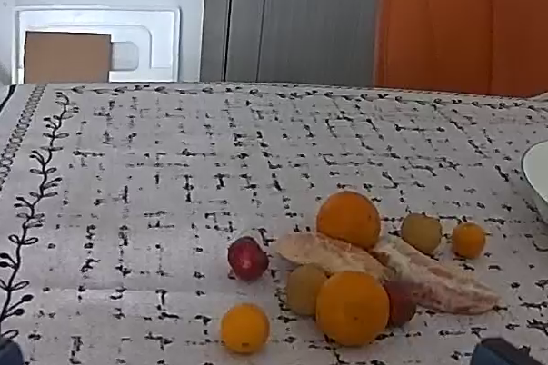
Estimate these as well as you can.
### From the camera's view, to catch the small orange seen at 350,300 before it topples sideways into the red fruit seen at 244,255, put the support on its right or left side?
left

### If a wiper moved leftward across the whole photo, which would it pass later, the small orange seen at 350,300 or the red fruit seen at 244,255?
the red fruit

